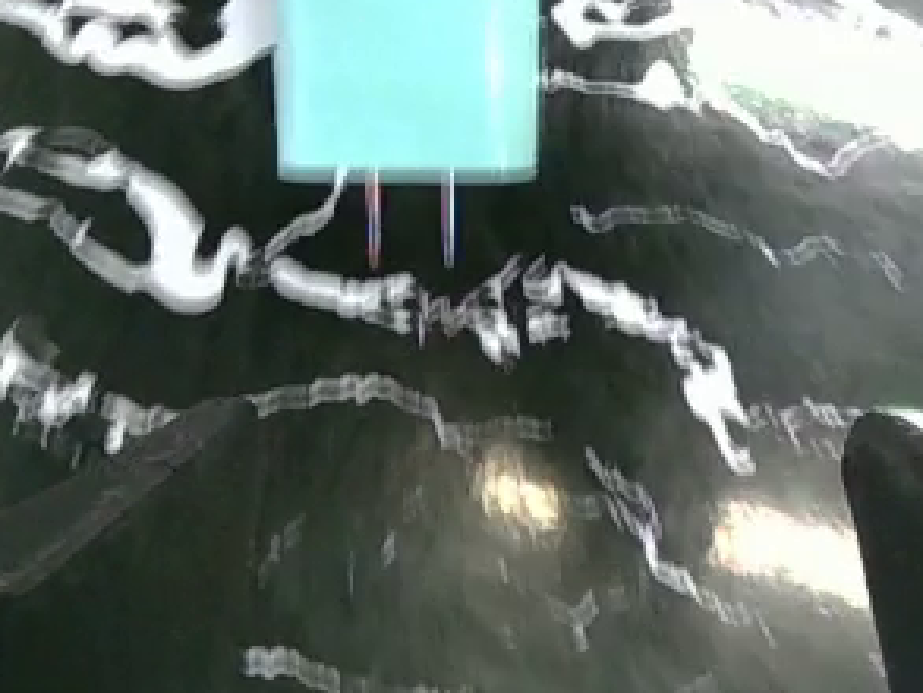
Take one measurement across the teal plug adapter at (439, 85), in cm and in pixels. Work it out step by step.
Actual size ≈ 4.2 cm
Endpoints: (275, 85), (540, 85)
Apparent size = 540 − 275 = 265 px
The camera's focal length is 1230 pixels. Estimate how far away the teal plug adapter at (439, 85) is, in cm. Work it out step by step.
Distance = focal length × actual size / apparent size = 1230 × 4.2 / 265 = 19.5 cm
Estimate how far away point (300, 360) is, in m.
0.23
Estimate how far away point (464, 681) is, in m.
0.24
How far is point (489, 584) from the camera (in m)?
0.24
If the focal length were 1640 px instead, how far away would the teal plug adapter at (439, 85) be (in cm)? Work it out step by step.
Distance = focal length × actual size / apparent size = 1640 × 4.2 / 265 = 26.0 cm
